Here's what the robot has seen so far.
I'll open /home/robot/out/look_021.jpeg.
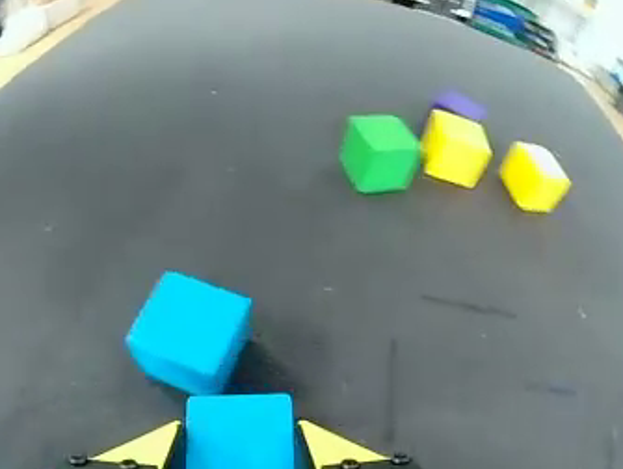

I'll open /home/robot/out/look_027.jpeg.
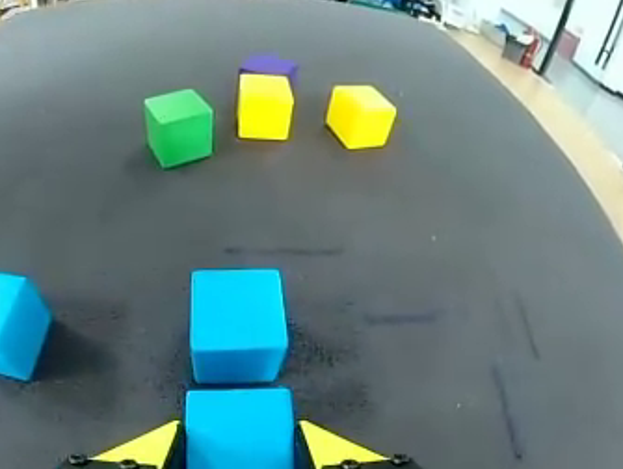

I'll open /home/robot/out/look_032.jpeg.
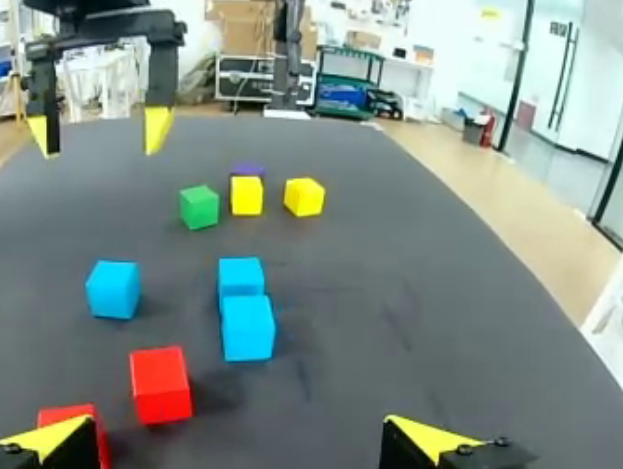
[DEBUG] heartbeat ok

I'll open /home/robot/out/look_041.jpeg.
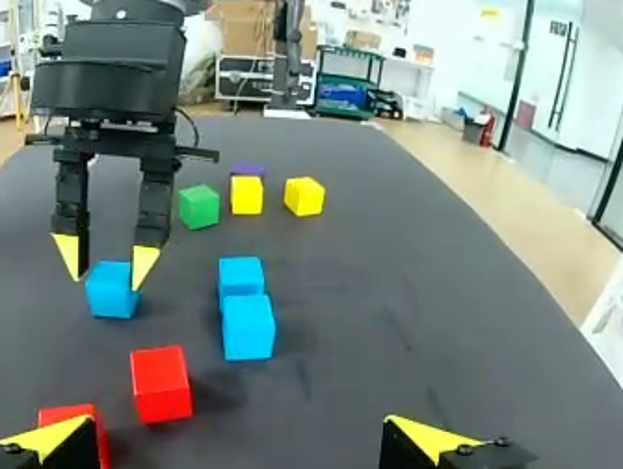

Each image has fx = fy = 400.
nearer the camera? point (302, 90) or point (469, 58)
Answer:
point (302, 90)
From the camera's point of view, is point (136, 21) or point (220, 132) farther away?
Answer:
point (220, 132)
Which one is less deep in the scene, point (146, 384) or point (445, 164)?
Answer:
point (146, 384)
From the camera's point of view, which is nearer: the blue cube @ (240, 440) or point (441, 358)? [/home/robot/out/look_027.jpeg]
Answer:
the blue cube @ (240, 440)
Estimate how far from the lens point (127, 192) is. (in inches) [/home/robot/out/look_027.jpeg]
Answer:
7.3 inches
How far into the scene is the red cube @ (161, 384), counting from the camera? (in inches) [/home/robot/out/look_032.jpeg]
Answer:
7.1 inches
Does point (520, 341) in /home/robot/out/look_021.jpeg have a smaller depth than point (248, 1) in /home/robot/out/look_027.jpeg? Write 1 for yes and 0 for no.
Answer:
1
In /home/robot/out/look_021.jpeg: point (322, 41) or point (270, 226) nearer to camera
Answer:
point (270, 226)
